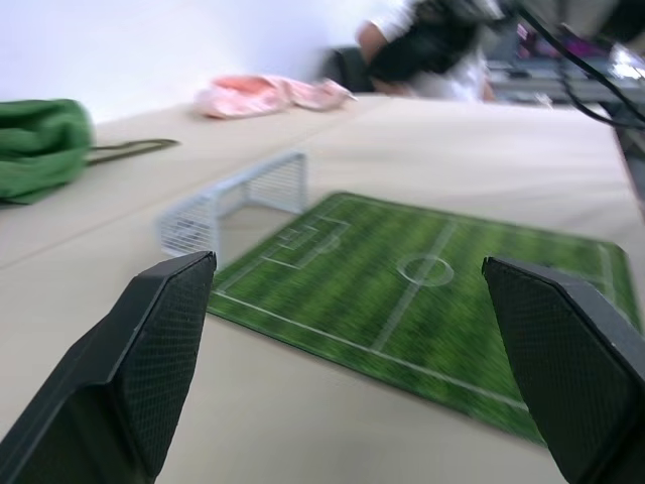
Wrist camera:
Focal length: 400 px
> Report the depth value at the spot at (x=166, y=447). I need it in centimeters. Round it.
7
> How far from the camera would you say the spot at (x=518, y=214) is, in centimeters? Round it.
33
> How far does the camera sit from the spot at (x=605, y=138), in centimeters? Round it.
54
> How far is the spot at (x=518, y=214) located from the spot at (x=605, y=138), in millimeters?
333
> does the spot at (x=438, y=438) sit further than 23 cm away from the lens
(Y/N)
N
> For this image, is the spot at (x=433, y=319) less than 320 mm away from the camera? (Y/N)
Y
